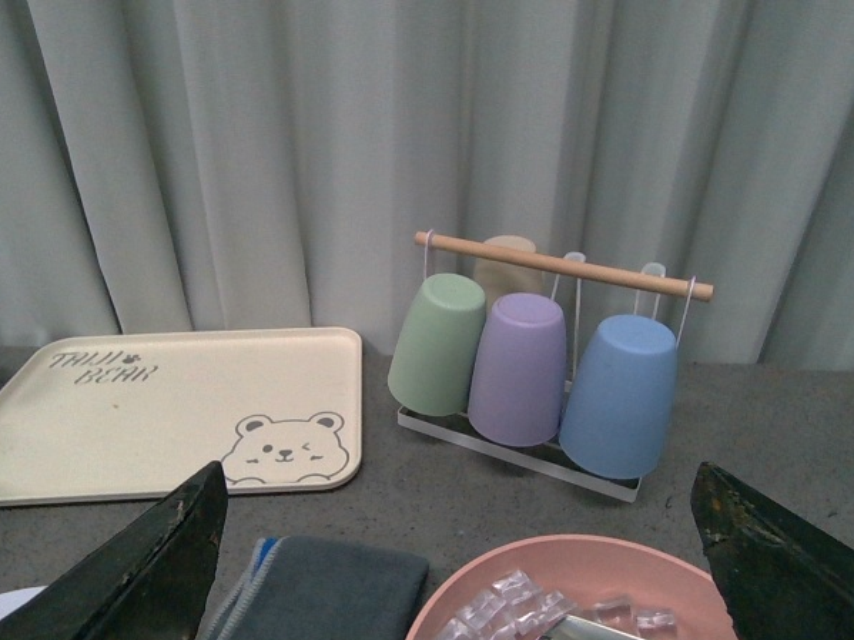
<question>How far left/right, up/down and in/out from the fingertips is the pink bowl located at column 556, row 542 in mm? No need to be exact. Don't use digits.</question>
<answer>seventy-nine millimetres to the right, then one hundred eighty-three millimetres down, then one hundred forty-five millimetres forward</answer>
